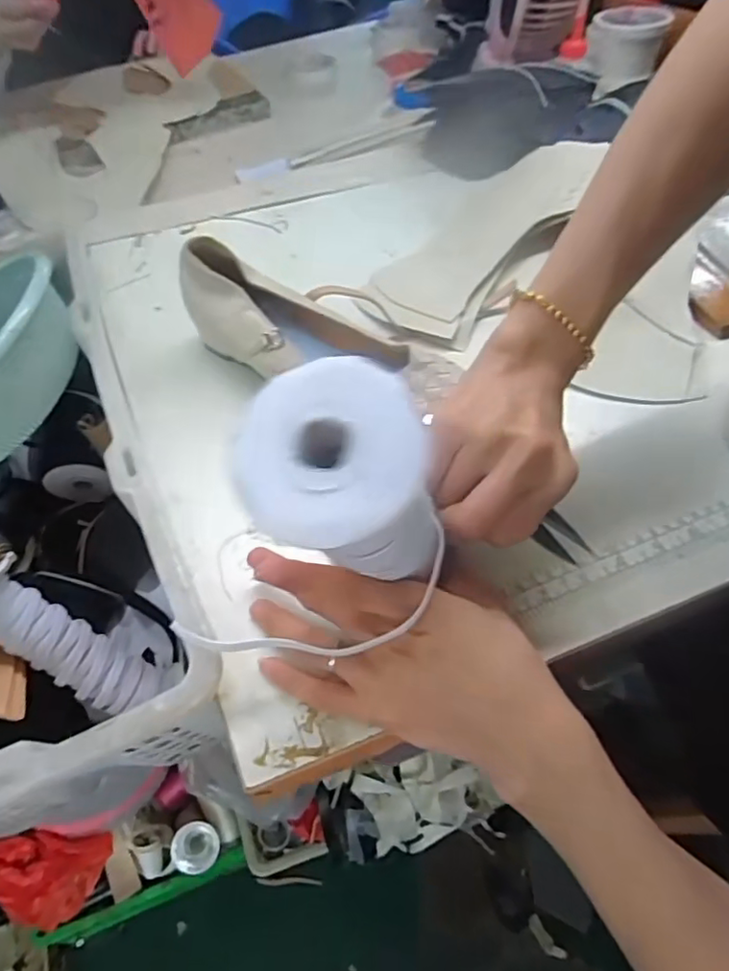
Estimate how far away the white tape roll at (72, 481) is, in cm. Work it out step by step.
Opposite edges: (41, 483), (110, 483)
True size ~ 6.5 cm
Apparent size = 110 - 41 = 69 px
Focal length ~ 590 px
Depth = focal length * true size / apparent size = 590 * 6.5 / 69 = 55.6 cm
